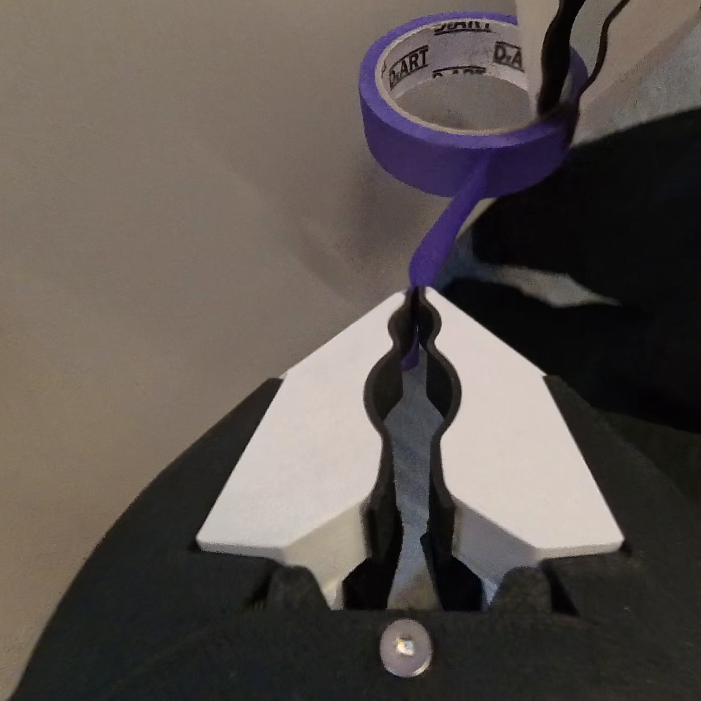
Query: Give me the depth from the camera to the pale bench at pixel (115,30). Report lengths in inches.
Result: 8.9 in
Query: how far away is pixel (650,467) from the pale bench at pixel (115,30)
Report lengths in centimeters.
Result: 28.1 cm
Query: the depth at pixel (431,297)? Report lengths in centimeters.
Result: 12.4 cm
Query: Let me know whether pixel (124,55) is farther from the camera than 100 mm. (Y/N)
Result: Y
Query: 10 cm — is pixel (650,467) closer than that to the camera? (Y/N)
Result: Y
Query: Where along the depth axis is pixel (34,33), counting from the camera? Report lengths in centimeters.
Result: 22.6 cm
